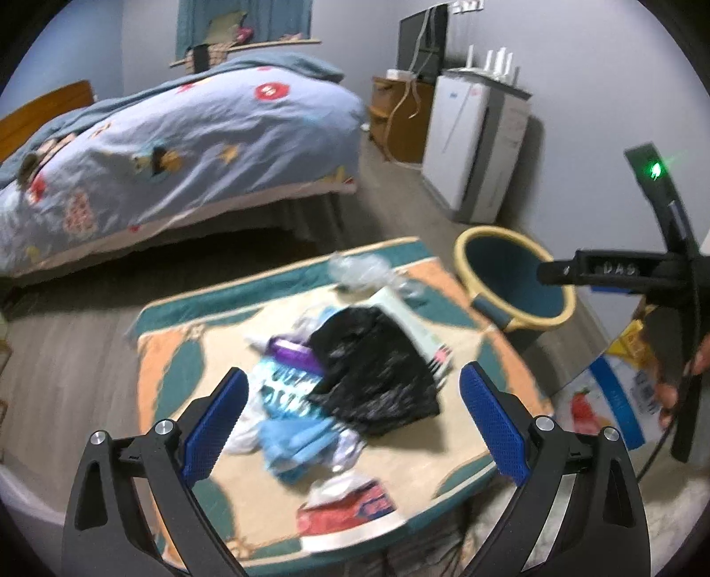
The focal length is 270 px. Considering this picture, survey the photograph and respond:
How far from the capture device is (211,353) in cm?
32.2

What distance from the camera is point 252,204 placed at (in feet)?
1.776

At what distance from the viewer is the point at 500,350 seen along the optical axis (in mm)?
348

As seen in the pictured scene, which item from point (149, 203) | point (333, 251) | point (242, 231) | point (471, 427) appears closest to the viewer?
point (471, 427)

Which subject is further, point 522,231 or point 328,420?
point 522,231

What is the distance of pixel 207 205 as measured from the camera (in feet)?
1.690

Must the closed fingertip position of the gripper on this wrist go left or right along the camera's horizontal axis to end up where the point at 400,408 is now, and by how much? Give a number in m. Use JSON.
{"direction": "right", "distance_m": 0.043}

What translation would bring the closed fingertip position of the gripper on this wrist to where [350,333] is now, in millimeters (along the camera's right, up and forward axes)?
(-5, -6, 150)

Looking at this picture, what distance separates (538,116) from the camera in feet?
2.288

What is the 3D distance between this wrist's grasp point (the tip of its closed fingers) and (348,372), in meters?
0.144

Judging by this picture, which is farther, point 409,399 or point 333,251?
point 333,251

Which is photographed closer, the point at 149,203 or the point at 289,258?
the point at 149,203

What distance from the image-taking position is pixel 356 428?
10.21 inches

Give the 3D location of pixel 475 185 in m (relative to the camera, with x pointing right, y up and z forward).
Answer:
(0.455, 0.410, 0.912)

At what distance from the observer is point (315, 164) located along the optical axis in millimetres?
489

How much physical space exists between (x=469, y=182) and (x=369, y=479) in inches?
39.23

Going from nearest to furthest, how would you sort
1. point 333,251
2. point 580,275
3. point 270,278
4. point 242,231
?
point 580,275 → point 270,278 → point 333,251 → point 242,231

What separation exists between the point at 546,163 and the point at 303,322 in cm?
101.2

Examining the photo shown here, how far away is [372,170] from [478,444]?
135.9 centimetres

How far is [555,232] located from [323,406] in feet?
3.199

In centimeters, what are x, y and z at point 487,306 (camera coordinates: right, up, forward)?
(19.9, -1.9, 37.7)

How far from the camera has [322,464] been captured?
243mm

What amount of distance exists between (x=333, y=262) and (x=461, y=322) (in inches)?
8.09

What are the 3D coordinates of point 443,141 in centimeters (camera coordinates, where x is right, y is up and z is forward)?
(36.3, 62.8, 96.6)

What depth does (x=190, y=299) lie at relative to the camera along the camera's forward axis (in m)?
0.365

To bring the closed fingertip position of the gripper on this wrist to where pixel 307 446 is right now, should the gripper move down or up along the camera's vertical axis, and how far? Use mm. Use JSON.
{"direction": "down", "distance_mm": 103}

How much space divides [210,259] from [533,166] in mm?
1220
